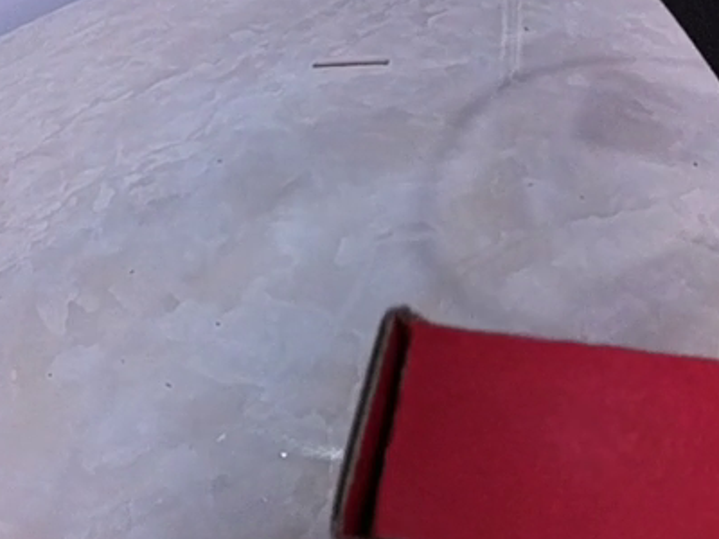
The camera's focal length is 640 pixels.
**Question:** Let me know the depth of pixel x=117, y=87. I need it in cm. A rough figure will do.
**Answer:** 30 centimeters.

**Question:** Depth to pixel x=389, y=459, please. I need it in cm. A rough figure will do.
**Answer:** 6 centimeters.

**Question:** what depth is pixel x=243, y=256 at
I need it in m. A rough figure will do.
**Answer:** 0.20 meters.

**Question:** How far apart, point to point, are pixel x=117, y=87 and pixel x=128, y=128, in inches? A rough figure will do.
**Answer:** 2 inches.

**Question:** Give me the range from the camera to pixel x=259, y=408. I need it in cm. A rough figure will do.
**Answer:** 15 centimeters.

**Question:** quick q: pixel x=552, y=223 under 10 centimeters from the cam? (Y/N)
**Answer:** N.

